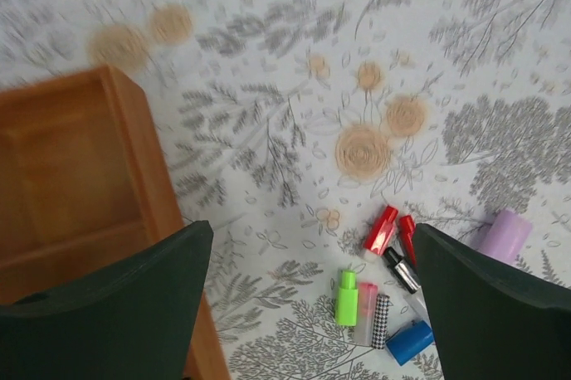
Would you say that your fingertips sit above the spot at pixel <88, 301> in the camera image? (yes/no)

Yes

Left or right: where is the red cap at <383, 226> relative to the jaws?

Right

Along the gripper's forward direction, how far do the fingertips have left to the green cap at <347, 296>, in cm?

About 1.2 cm

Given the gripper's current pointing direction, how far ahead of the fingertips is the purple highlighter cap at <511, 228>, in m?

About 0.050 m

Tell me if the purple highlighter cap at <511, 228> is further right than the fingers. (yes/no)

Yes

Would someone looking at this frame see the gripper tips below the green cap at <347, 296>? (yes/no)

No

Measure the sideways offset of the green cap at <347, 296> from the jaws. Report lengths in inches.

Right: 0.8 in

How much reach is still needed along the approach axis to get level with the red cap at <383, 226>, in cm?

About 5.0 cm

